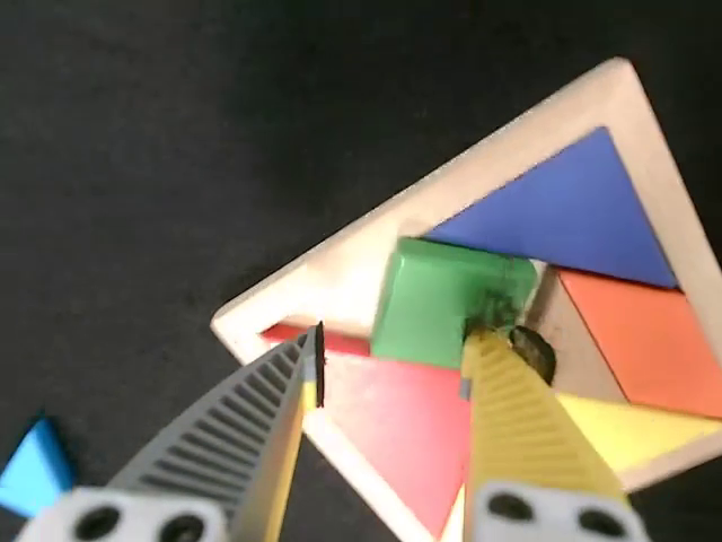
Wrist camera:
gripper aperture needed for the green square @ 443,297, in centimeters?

About 3.4 centimeters.

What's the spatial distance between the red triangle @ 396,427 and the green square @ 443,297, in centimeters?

It's about 4.7 centimeters.

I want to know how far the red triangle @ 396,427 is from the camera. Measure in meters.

Around 0.149 meters.

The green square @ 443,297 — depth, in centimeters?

About 12.6 centimeters from the camera.

